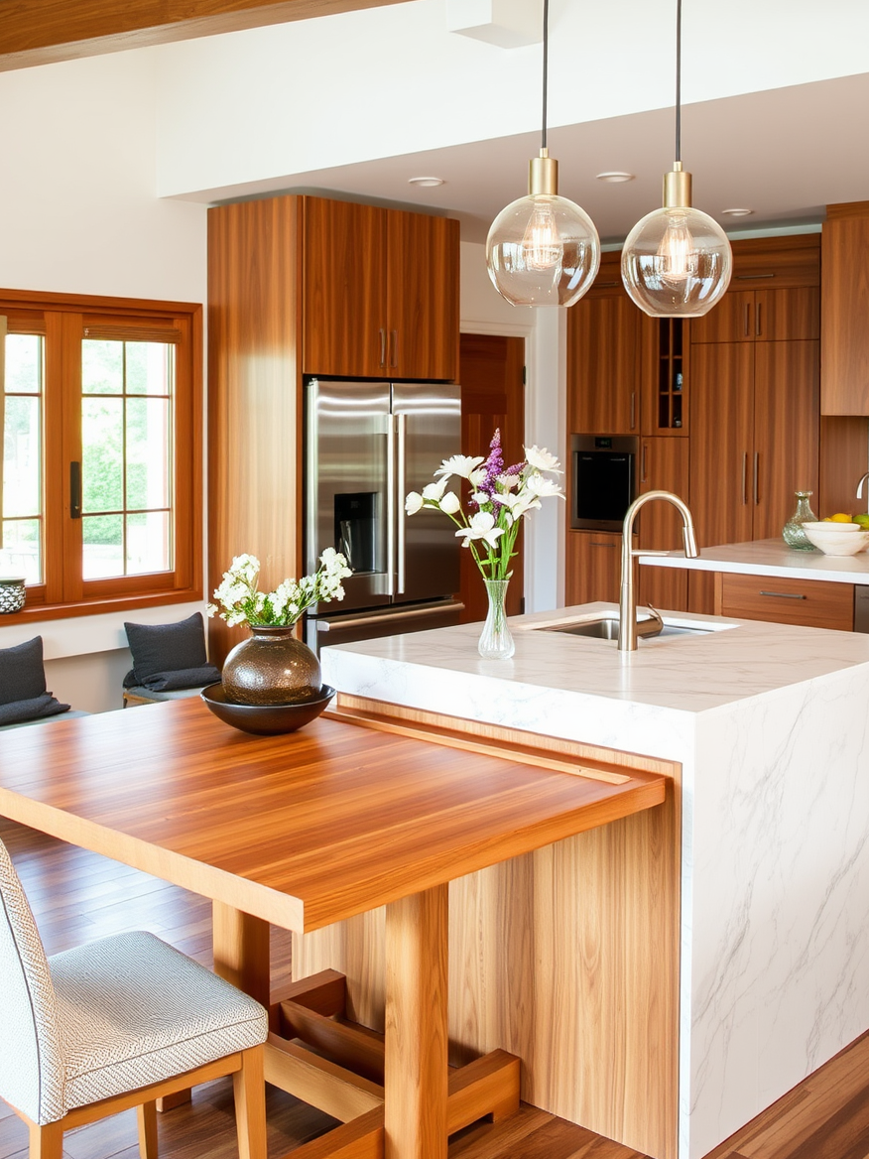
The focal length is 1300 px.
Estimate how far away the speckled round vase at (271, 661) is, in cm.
270.9
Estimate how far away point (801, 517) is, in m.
5.355
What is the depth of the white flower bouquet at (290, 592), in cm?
280.9
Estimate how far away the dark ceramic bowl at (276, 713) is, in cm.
269.9
